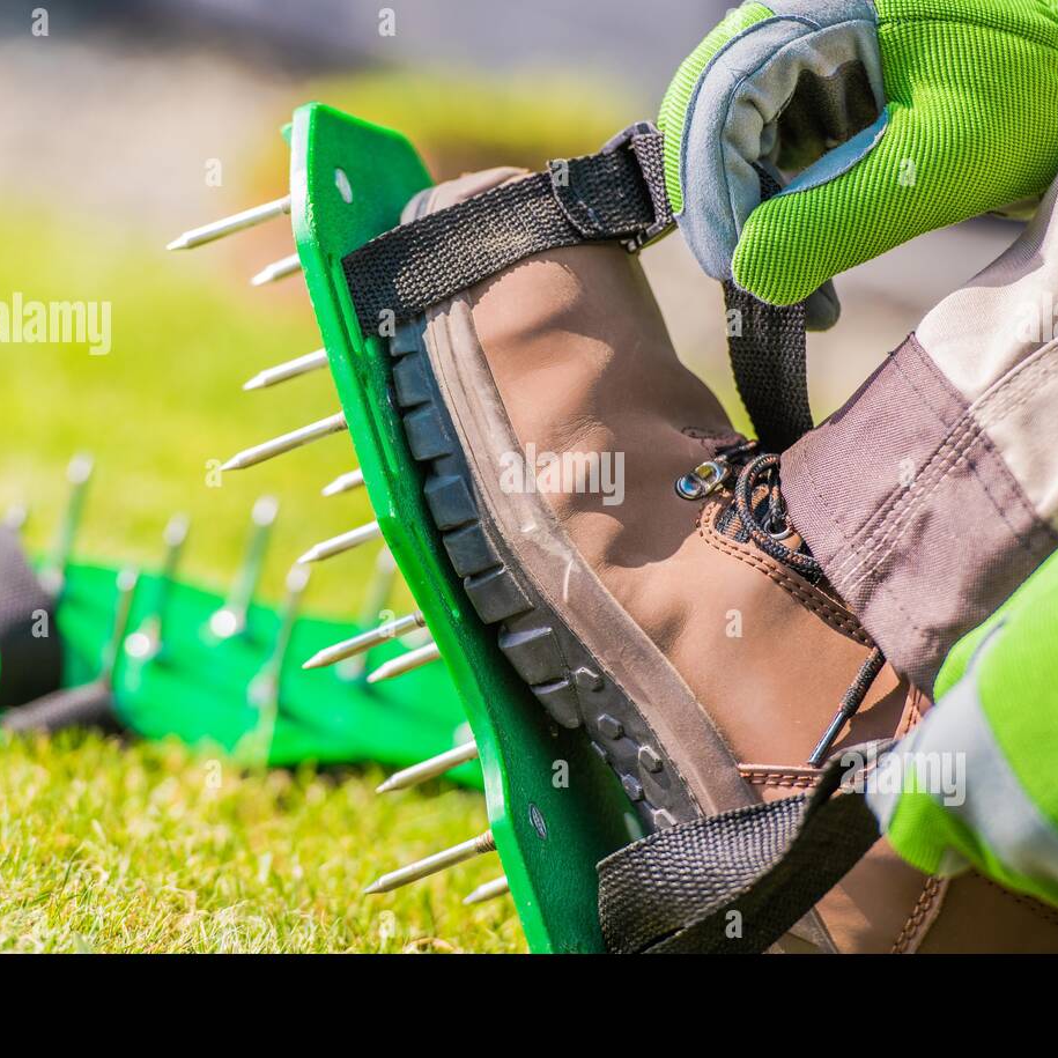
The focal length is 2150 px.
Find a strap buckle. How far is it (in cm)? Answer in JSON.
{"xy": [648, 176], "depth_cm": 64.5}
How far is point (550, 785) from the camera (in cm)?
62.1
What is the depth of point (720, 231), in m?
0.578
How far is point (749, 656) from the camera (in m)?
0.585
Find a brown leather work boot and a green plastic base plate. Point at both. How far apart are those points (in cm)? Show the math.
Brown leather work boot: at (658, 572), depth ≈ 60.0 cm
Green plastic base plate: at (497, 705), depth ≈ 60.8 cm
Difference in the image plane ≈ 5.9 cm
Depth difference = 60.8 − 60.0 = 0.8 cm
Total distance = √(difference in the image plane² + depth difference²) = √(5.9² + 0.8²) = 6.0 cm
